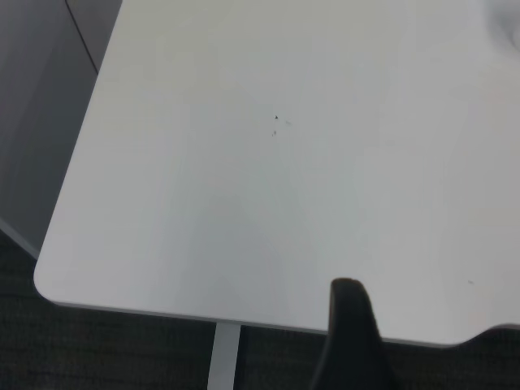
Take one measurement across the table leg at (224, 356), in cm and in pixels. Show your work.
Physical span ~ 5.8 cm
Opposite edges: (212, 355), (236, 358)
Span in the image = sqrt((236 - 212)**2 + (358 - 355)**2) = 24 px
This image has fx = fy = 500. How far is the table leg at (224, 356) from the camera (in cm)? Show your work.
Depth = focal length * physical span / span in the image = 500 * 5.8 / 24 = 120.8 cm
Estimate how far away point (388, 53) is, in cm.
60.3
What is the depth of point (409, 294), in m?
0.468
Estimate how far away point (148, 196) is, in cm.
51.8
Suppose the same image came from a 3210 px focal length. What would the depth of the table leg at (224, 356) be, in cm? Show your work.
Depth = focal length * physical span / span in the image = 3210 * 5.8 / 24 = 775.8 cm
